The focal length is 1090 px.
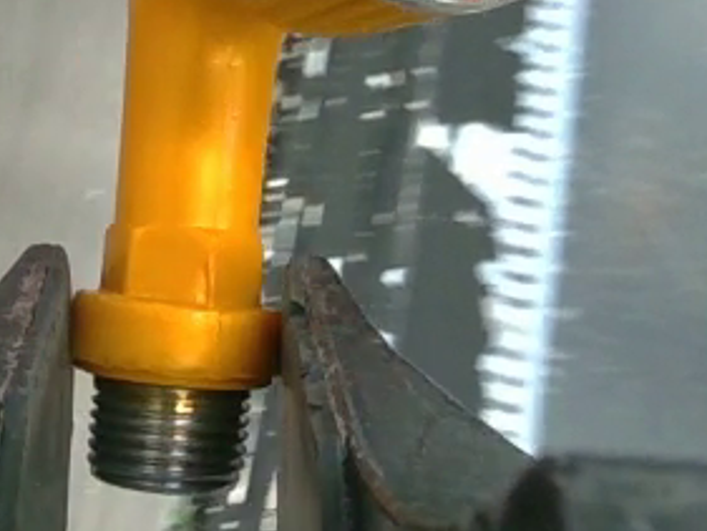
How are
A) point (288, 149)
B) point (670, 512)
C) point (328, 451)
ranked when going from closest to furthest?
point (670, 512), point (328, 451), point (288, 149)

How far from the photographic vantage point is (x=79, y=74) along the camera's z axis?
16.74 inches

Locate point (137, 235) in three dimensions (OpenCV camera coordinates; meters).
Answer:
(-0.026, -0.004, 0.126)

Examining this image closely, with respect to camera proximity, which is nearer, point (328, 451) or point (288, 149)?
point (328, 451)

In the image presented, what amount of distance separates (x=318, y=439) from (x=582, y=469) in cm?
5.2

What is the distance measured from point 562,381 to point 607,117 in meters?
0.124

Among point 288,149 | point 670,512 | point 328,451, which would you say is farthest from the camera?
point 288,149

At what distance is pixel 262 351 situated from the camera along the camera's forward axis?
0.128 meters

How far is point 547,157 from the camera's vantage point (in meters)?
0.495

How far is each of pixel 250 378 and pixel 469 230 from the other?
0.351 m

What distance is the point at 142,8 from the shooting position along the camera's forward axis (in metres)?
0.124

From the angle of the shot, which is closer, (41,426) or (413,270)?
(41,426)

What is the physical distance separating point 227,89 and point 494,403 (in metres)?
0.351

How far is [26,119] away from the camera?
1.359 feet

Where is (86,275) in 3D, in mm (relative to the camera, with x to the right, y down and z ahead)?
(-103, 4, 412)

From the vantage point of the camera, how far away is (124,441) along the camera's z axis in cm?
12.8

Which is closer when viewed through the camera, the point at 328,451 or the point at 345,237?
the point at 328,451

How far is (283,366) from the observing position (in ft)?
0.393

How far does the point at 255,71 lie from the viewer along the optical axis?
126 mm

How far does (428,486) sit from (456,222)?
0.399m

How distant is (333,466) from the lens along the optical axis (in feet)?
0.275

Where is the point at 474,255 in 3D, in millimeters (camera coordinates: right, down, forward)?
(49, -5, 471)

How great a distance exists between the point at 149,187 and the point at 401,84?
36.0cm
